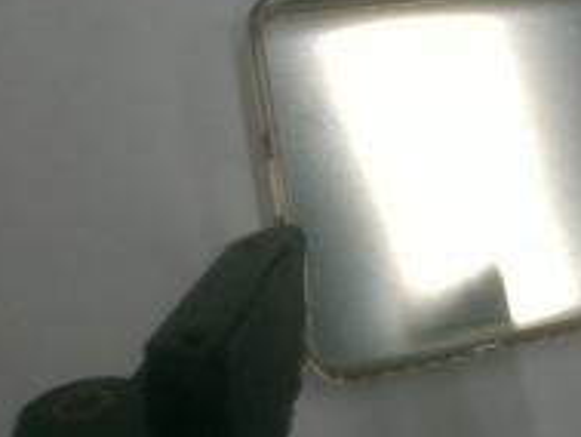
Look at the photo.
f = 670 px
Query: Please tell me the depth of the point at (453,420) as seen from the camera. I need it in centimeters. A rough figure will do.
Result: 14 centimeters
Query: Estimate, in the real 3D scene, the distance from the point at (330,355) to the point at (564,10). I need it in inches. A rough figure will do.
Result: 4 inches
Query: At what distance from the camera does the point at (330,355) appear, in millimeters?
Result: 143 millimeters
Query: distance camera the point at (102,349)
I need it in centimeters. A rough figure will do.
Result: 14 centimeters
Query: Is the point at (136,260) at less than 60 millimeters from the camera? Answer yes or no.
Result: no
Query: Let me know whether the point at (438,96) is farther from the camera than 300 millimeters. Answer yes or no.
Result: no
